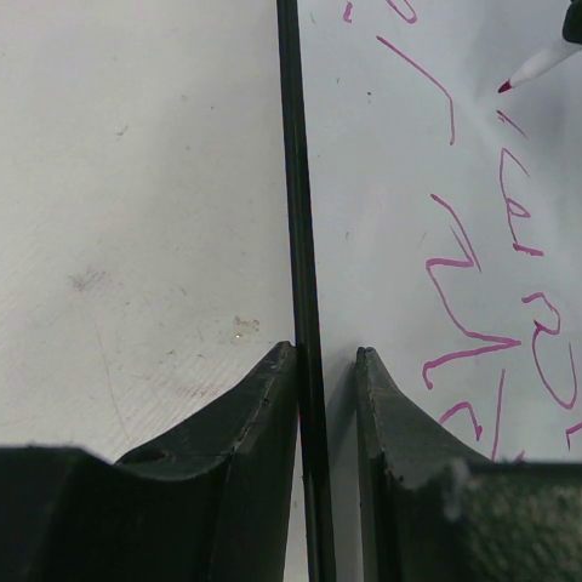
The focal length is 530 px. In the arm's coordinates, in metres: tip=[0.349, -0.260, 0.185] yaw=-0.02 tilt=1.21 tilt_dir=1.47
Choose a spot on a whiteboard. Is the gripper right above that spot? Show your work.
Whiteboard: at (477, 261)
Spot straight below the gripper: (325, 357)
Offset right in the picture ≈ 0.064 m
Offset up in the picture ≈ 0.046 m
Picture right, in the arm's axes = (cos(yaw), sin(yaw)) = (cos(-0.02), sin(-0.02)) = (1.000, -0.020)
Picture up, in the arm's axes = (-sin(yaw), cos(yaw)) = (0.020, 1.000)
Move = offset right × picture right + offset up × picture up = 0.064 × (1.000, -0.020) + 0.046 × (0.020, 1.000) = (0.065, 0.045) m
New position = tip + move = (0.349, -0.260) + (0.065, 0.045) = (0.414, -0.215) m
Length of the move = √(0.065² + 0.045²) = 0.079 m
Lined up (within 0.02 m)? 0.079 ≥ 0.02, so no
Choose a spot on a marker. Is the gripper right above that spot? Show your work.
Marker: at (563, 49)
Spot straight below the gripper: (325, 357)
Offset right in the picture ≈ 0.090 m
Offset up in the picture ≈ 0.123 m
Picture right, in the arm's axes = (cos(yaw), sin(yaw)) = (cos(-0.02), sin(-0.02)) = (1.000, -0.020)
Picture up, in the arm's axes = (-sin(yaw), cos(yaw)) = (0.020, 1.000)
Move = offset right × picture right + offset up × picture up = 0.090 × (1.000, -0.020) + 0.123 × (0.020, 1.000) = (0.092, 0.121) m
New position = tip + move = (0.349, -0.260) + (0.092, 0.121) = (0.441, -0.139) m
Length of the move = √(0.092² + 0.121²) = 0.152 m
Lined up (within 0.02 m)? 0.152 ≥ 0.02, so no
